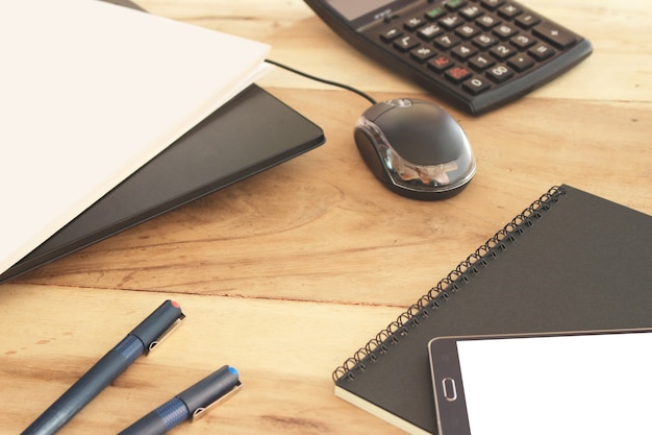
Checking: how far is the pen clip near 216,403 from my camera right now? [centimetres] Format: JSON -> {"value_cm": 74.0}
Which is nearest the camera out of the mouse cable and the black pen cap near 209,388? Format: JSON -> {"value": "black pen cap"}
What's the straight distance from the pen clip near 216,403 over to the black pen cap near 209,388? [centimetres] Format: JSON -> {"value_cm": 0.9}
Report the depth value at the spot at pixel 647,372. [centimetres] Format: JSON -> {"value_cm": 73.0}
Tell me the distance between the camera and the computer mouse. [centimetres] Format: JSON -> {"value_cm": 86.8}
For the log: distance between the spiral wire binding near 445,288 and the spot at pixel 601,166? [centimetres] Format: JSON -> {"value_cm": 19.0}
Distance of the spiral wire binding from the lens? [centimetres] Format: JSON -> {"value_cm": 80.3}
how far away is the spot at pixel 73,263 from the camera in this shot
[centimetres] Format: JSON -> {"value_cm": 83.3}
